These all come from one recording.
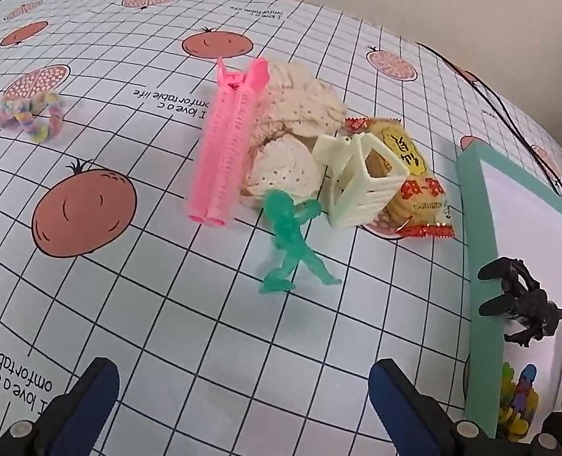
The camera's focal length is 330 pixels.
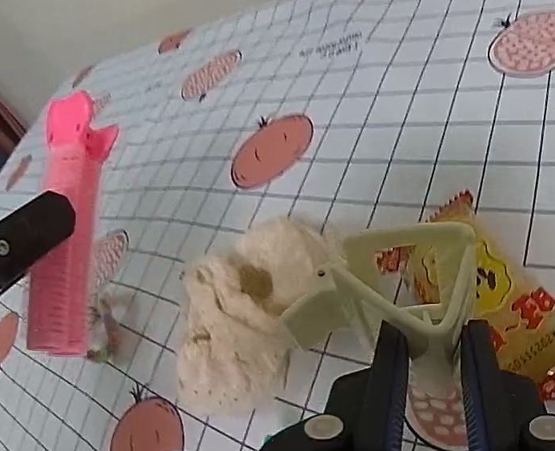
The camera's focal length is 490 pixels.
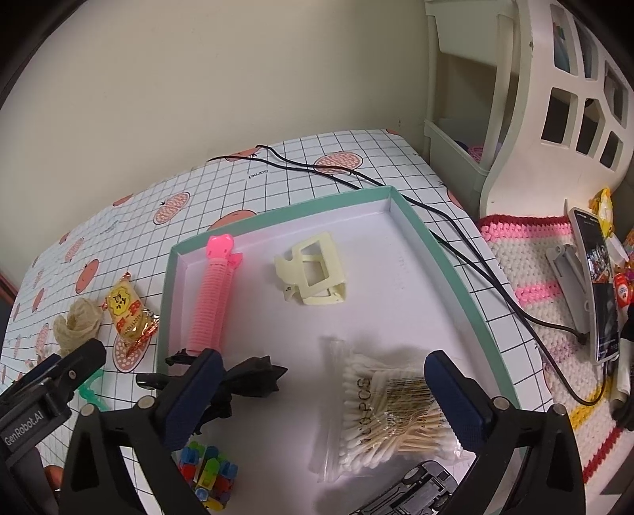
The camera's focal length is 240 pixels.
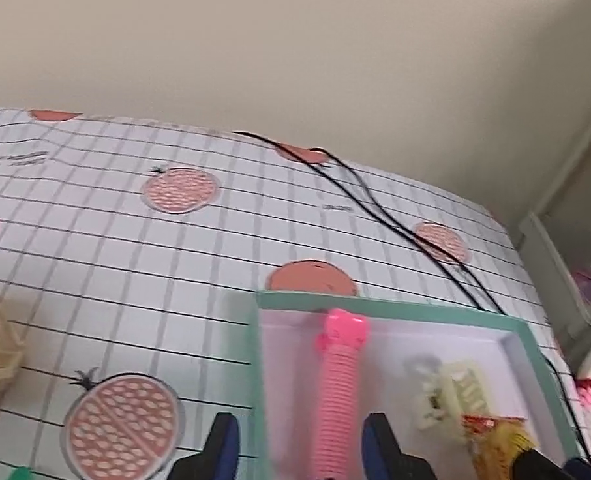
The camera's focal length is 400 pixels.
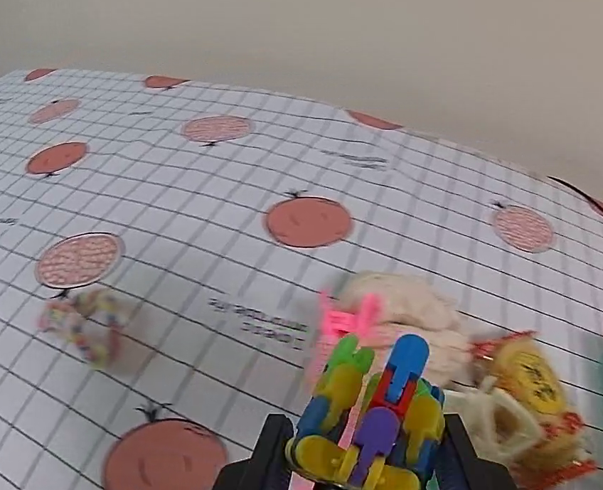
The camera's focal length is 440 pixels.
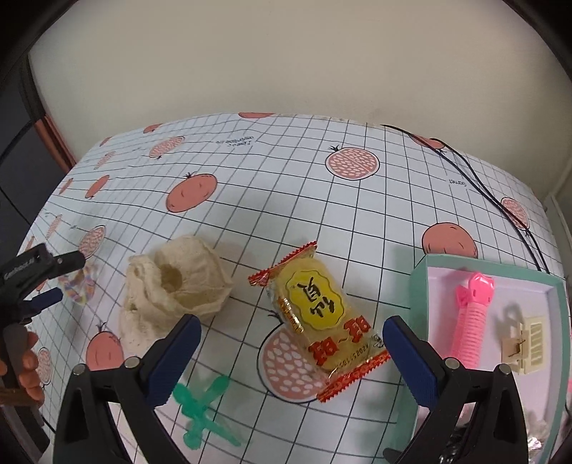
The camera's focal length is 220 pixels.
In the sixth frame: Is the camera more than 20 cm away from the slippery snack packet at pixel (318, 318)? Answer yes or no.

no

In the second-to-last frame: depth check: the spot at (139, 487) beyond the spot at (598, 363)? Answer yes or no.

no

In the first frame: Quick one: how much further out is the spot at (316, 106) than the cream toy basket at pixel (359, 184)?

Roughly 2.8 cm.

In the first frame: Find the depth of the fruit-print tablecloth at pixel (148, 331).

Close to 14.4 cm.

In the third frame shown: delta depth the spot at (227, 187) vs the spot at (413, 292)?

It's 12.7 cm farther away.

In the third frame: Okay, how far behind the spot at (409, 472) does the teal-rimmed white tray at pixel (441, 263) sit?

The teal-rimmed white tray at pixel (441, 263) is 7.3 cm farther back.

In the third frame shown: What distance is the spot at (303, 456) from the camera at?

It's about 12.8 cm away.

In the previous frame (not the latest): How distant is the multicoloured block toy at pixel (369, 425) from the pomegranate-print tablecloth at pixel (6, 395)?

About 24.3 cm apart.

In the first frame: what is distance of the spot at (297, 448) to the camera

Estimated at 13.1 cm.

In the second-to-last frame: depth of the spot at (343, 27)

I'd estimate 49.1 cm.

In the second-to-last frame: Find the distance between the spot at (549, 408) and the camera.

Estimated at 20.0 cm.

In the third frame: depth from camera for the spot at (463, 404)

Estimated at 6.7 cm.

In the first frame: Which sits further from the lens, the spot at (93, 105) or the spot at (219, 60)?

That's the spot at (93, 105).

